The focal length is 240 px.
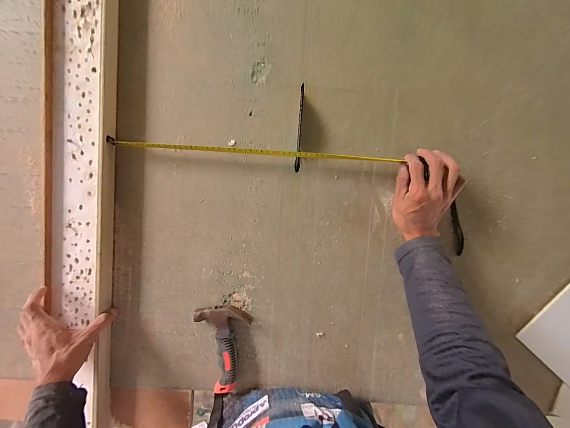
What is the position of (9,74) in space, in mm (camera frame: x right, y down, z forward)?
(-505, -255, 439)

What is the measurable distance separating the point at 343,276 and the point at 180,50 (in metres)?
0.52

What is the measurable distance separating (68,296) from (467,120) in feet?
2.67

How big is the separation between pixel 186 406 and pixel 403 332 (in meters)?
0.45

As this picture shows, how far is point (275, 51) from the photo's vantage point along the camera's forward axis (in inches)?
17.15

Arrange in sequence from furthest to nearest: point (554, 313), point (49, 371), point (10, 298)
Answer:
point (554, 313) > point (10, 298) > point (49, 371)

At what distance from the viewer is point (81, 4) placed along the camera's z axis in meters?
0.41

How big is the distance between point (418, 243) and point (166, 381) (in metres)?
0.55

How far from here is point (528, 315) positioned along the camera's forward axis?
0.45m

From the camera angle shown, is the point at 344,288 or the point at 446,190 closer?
the point at 446,190

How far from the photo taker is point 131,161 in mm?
449

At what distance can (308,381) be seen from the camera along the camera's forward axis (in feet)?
1.55

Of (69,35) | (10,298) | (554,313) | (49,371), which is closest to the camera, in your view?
(49,371)

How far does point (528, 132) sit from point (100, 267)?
0.83 m

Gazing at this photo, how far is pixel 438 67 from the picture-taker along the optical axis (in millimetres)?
438

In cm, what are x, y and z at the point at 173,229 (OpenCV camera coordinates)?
(-21.5, 3.1, 46.4)

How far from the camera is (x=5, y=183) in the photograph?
1.508 feet

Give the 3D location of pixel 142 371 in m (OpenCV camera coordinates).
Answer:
(-0.282, 0.312, 0.475)

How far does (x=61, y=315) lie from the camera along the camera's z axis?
17.89 inches

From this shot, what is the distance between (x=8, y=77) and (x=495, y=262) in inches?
37.93

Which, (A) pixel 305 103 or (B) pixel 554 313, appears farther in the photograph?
(B) pixel 554 313

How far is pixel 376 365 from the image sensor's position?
0.47 m

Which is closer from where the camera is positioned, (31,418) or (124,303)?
(31,418)
